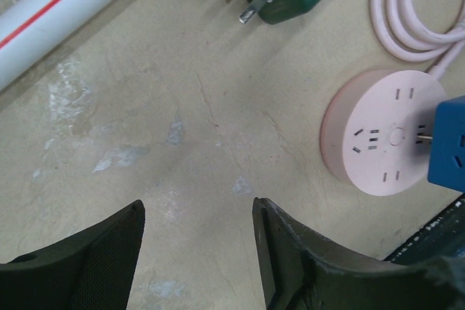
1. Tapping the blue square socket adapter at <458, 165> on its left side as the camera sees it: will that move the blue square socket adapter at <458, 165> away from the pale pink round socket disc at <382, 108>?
Yes
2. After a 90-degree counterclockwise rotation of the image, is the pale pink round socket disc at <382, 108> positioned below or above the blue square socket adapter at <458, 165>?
Below
